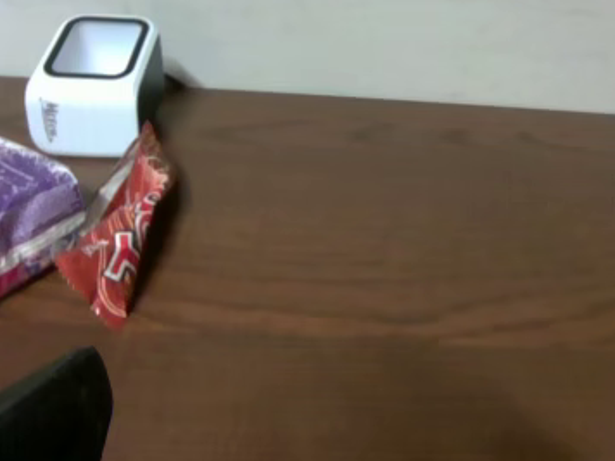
How far should the end effector advance along its axis to be level with the snack packet near [97, 265], in centimeters? Round it. -> 20
how far is the snack packet near [97, 265] off the gripper centerline, left or right, in centimeters? Round it. Use signs: + is right. -> -16
